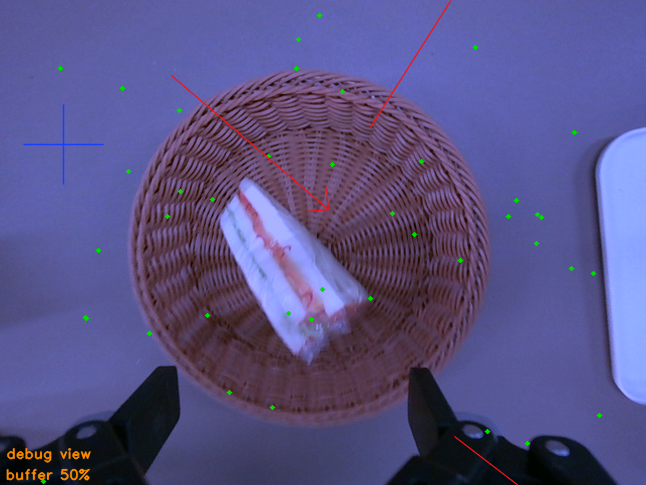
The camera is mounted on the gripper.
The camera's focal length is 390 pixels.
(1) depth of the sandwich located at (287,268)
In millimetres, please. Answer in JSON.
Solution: {"estimate_mm": 272}
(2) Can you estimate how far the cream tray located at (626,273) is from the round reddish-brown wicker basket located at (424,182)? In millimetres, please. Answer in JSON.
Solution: {"estimate_mm": 219}
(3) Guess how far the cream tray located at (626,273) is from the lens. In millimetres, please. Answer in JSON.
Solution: {"estimate_mm": 368}
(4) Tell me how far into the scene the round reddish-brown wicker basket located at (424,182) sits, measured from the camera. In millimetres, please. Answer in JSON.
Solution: {"estimate_mm": 332}
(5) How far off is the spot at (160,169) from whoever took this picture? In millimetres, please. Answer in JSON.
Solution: {"estimate_mm": 303}
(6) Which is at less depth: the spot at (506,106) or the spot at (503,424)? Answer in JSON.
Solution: {"estimate": "spot at (506,106)"}
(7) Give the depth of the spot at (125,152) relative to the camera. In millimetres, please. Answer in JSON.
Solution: {"estimate_mm": 357}
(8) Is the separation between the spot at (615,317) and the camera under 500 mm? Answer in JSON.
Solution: {"estimate": true}
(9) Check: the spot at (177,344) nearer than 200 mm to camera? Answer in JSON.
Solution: {"estimate": false}
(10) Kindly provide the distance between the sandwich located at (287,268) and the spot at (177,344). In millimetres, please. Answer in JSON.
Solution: {"estimate_mm": 140}
